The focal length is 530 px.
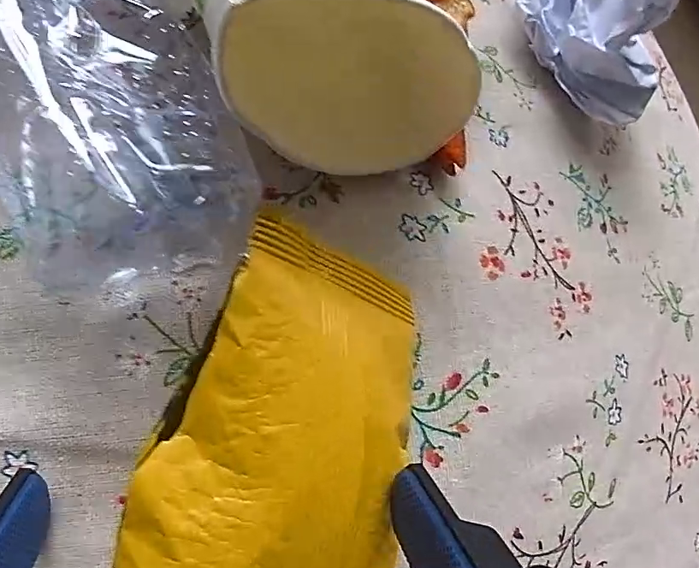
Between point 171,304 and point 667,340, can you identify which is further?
point 667,340

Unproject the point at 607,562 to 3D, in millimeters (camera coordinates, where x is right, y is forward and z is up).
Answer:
(102, 159, -96)

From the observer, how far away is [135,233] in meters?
0.102

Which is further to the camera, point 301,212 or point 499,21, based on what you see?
point 499,21

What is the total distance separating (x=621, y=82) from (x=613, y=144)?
0.038m

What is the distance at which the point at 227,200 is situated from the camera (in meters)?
0.110

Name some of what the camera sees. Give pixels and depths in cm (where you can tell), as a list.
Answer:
- flat yellow snack wrapper (275, 501): 10.0 cm
- paper cup (334, 39): 10.0 cm
- crushed clear bottle (86, 73)

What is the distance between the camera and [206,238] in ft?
0.386

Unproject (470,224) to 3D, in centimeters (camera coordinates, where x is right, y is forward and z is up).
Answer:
(4.0, 17.0, 2.0)

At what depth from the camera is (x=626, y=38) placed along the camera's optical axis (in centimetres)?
17.5

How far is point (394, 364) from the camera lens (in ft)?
0.429

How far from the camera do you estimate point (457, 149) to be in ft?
0.535

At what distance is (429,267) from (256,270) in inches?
2.54

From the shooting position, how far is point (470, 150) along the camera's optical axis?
7.15 inches

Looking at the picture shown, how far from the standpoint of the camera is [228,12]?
8.7 centimetres

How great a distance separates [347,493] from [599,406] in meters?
0.112

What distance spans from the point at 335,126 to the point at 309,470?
7.9cm

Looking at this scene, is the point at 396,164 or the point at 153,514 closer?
the point at 153,514
